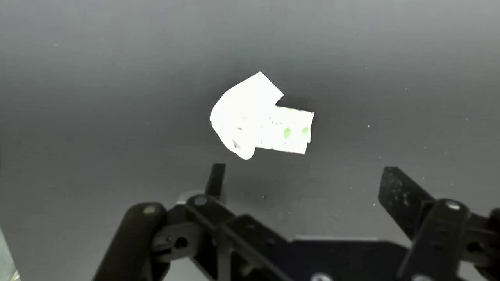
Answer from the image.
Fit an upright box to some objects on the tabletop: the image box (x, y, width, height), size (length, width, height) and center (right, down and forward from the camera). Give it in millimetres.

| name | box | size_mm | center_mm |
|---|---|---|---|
| crumpled white wrapper | [210, 72, 104, 88] | [158, 118, 28] | [22, -24, 455] |

